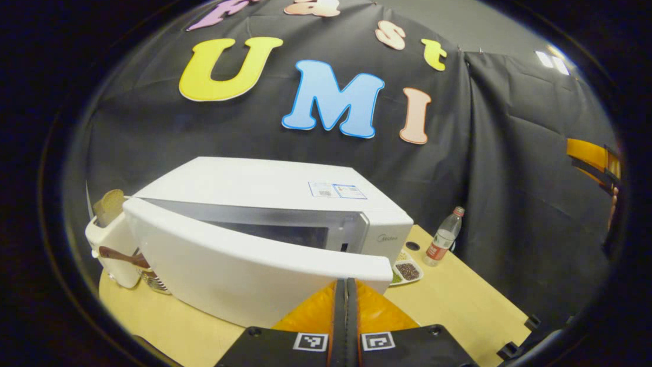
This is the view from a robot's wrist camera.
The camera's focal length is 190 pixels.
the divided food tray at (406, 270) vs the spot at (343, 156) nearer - the divided food tray at (406, 270)
